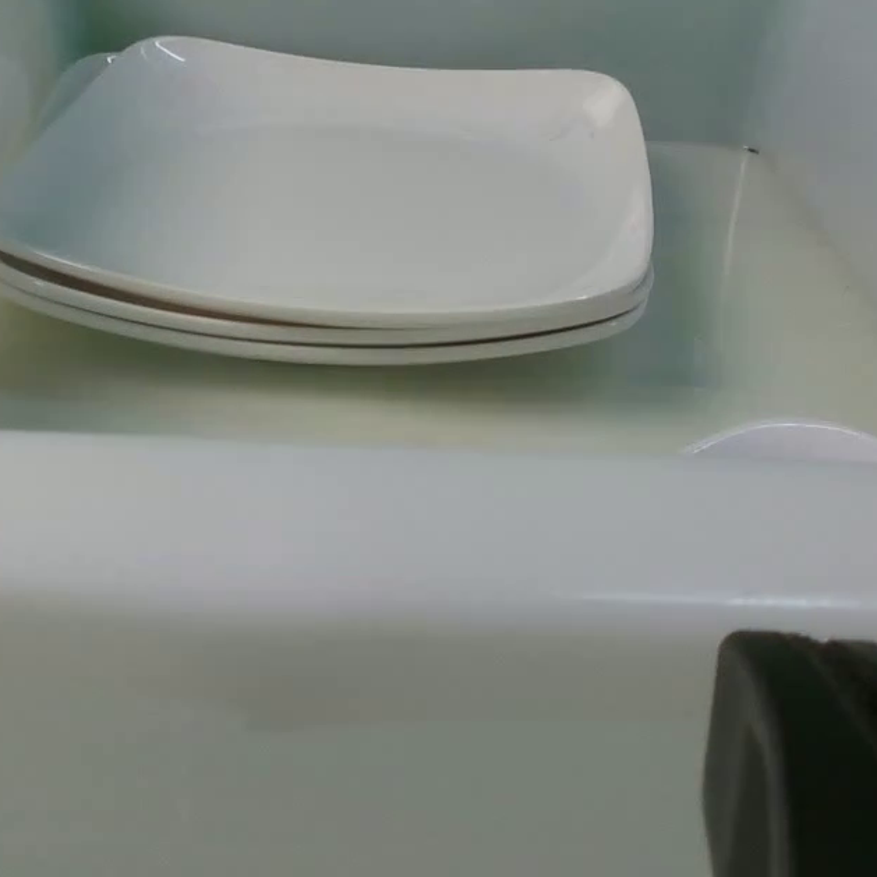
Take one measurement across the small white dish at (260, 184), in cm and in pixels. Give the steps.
True span ≈ 23.5 cm
Edges: (19, 162), (652, 215)
Apparent span = √((652 - 19)² + (215 - 162)²) = 635 px
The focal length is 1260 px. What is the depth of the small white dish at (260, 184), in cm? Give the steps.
Depth = focal length · true span / apparent span = 1260 · 23.5 / 635 = 46.6 cm
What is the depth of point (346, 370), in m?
0.430
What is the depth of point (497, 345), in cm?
40.5
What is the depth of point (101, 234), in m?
0.464
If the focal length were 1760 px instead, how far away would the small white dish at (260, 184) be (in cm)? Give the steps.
Depth = focal length · true span / apparent span = 1760 · 23.5 / 635 = 65.1 cm
